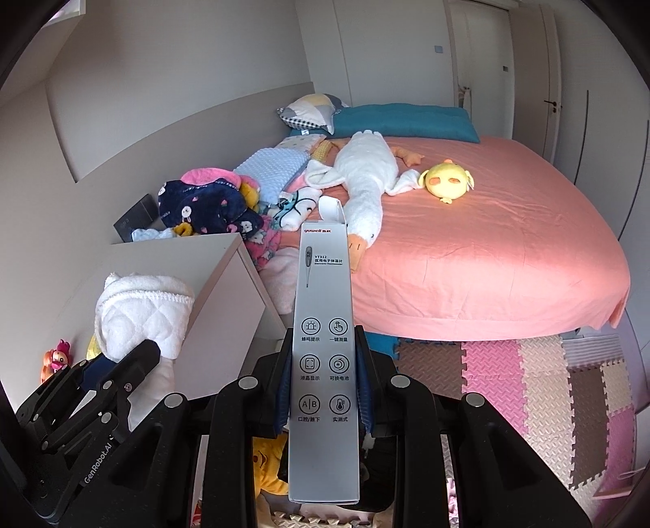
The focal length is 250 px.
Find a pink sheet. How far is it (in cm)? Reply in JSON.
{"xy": [520, 259], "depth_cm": 63.2}
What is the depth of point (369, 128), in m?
1.516
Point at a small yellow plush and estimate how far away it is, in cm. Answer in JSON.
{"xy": [445, 180], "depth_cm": 83.4}
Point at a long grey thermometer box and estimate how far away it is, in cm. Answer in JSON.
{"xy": [323, 418], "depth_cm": 8.6}
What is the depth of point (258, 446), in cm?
69.6
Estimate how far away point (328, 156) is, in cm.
136.8
